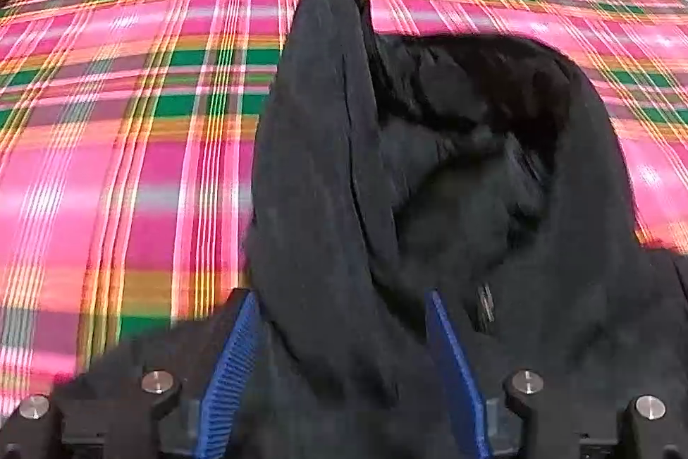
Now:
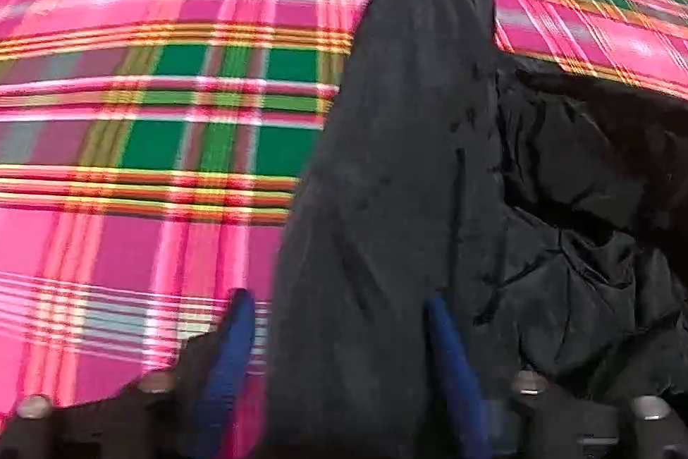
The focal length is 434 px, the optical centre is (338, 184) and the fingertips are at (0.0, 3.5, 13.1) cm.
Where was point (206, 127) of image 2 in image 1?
[209, 95]
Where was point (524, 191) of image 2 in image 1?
[413, 110]
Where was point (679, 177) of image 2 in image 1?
[510, 80]
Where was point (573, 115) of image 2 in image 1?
[437, 57]
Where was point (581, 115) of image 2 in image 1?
[442, 56]
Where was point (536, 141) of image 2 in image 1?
[416, 80]
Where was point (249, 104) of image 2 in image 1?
[235, 81]
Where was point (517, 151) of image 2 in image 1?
[403, 85]
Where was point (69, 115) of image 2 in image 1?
[111, 96]
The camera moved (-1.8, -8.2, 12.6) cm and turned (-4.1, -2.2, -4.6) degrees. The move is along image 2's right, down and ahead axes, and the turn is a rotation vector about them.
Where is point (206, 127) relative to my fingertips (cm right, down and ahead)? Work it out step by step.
Same point in image 1: (209, 95)
Lens distortion: too large to triangulate
Depth by eye ≈ 23.9 cm
Right of the camera ≈ -7.5 cm
Down from the camera ≈ -3.3 cm
Offset = (right, down, depth) − fingertips = (-7.5, -3.3, 23.9) − (0.0, 3.5, 13.1) = (-7.5, -6.8, 10.8) cm
Between the fingers? no
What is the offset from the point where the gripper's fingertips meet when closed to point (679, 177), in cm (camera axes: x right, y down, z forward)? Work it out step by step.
Same point in image 1: (510, 80)
Lens distortion: too large to triangulate
Depth by eye ≈ 15.3 cm
Right of the camera ≈ 15.6 cm
Down from the camera ≈ -0.3 cm
Offset = (right, down, depth) − fingertips = (15.6, -0.3, 15.3) − (0.0, 3.5, 13.1) = (15.6, -3.8, 2.2) cm
Between the fingers? no
